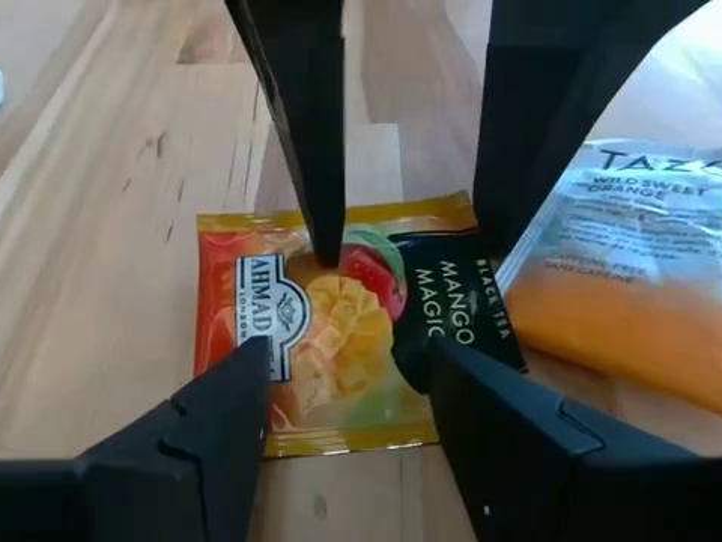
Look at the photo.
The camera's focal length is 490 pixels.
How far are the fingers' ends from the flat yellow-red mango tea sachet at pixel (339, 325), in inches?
I estimate 0.5 in.
